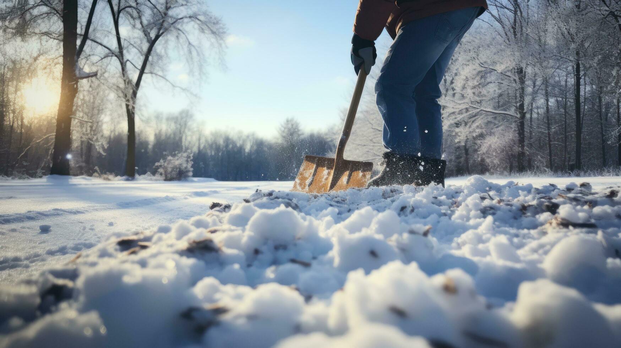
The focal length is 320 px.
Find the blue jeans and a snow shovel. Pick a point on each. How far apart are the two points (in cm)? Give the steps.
Blue jeans: at (418, 81), depth ≈ 167.0 cm
Snow shovel: at (336, 166), depth ≈ 209.2 cm
Offset in the image plane ≈ 59.1 cm
Depth offset = 209.2 - 167.0 = 42.2 cm
Distance = sqrt(offset in the image plane^2 + depth offset^2) = sqrt(59.1^2 + 42.2^2) = 72.6 cm
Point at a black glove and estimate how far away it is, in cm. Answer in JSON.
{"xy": [363, 53], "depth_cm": 183.4}
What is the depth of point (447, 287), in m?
0.566
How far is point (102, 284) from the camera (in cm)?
59.8
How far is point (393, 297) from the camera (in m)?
0.552
